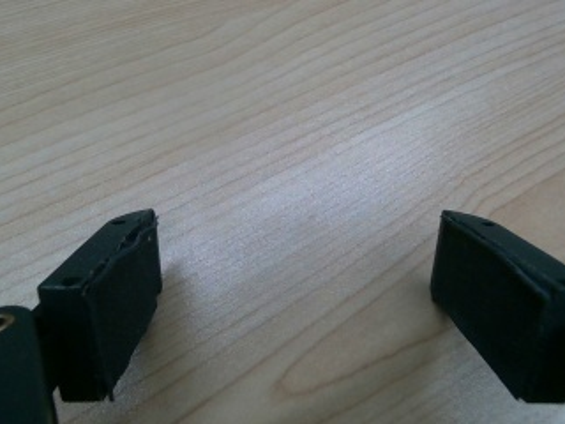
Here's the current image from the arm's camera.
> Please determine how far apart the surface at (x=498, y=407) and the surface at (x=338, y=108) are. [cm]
approx 9.9 centimetres
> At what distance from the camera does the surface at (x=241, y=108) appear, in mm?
The depth is 135 millimetres.
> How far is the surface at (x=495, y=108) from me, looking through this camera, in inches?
It's 5.5 inches away.
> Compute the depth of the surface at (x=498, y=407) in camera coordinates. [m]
Its depth is about 0.093 metres.
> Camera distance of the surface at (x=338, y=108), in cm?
About 13.7 centimetres.
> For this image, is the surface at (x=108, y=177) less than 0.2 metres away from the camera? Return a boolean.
true
